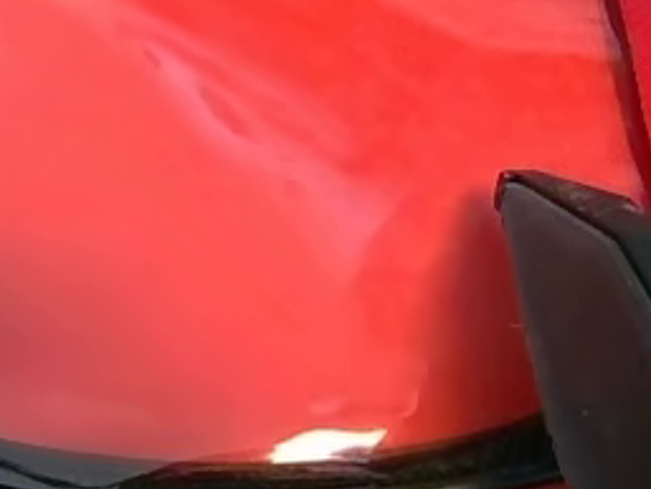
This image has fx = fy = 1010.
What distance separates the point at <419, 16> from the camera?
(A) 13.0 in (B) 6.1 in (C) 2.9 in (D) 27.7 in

B

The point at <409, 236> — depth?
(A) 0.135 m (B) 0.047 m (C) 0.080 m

A

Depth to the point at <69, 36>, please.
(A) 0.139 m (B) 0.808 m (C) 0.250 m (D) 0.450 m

A

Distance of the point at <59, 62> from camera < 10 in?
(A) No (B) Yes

B

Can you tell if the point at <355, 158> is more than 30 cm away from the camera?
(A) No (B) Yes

A

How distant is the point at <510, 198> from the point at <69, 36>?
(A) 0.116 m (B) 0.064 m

B

